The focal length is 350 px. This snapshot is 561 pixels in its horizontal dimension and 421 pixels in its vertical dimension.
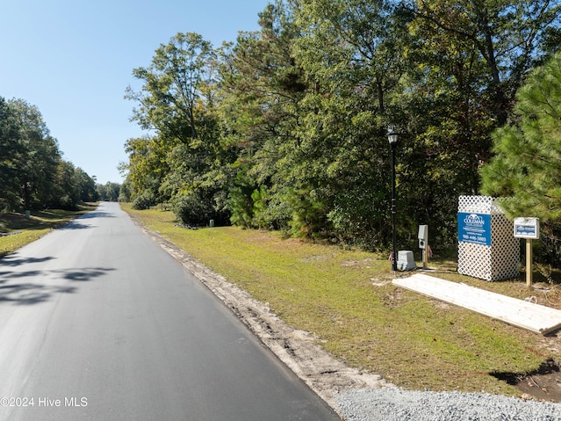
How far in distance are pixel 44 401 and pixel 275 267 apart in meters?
7.53

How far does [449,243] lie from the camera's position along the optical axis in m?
12.5

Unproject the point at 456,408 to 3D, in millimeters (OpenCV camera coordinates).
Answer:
(1561, 1756, 3127)

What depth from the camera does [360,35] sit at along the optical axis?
1102 centimetres

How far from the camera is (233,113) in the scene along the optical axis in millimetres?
17294

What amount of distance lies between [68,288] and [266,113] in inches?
466

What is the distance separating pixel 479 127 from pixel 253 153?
13.3 meters

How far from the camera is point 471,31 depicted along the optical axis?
1045 cm

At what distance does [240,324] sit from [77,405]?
2.60 metres

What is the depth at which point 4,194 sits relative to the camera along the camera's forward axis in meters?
31.3

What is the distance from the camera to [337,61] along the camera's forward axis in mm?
11065

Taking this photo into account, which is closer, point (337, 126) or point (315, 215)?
point (337, 126)

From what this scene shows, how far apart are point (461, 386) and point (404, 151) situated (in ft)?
29.4

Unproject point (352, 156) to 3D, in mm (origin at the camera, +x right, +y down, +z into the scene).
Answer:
(2282, -1697, 11152)

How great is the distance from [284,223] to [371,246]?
609 cm

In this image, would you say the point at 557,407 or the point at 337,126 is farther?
the point at 337,126

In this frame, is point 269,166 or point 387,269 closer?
point 387,269

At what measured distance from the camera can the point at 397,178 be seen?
11.8 m

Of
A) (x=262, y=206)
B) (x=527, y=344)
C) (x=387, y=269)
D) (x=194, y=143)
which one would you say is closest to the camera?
(x=527, y=344)

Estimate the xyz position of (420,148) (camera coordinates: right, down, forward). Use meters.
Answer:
(4.61, -2.06, 11.61)

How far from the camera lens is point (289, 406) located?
3.31 meters

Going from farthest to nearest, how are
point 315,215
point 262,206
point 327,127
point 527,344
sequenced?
point 262,206
point 315,215
point 327,127
point 527,344

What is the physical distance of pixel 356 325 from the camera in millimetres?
5552
